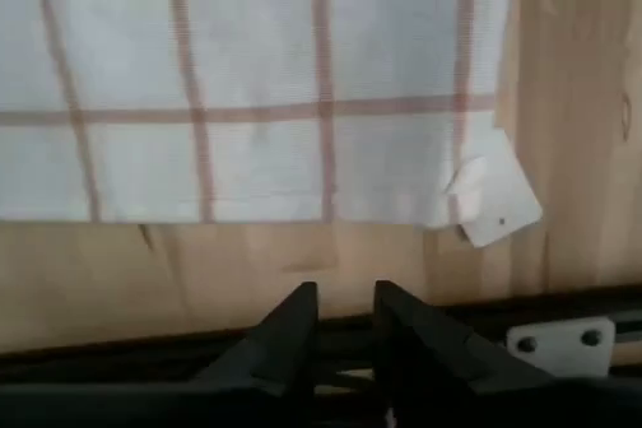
How far is it from the fingertips to the small white tag @ 497,204? I need it in cm.

Approximately 12.2 centimetres.

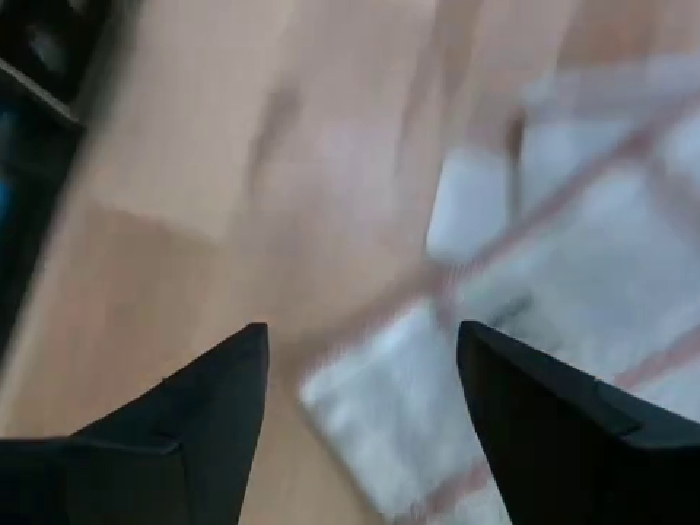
How far is it from the fingertips to the hem @ 397,371? I need it in cm.

Approximately 3.6 centimetres.

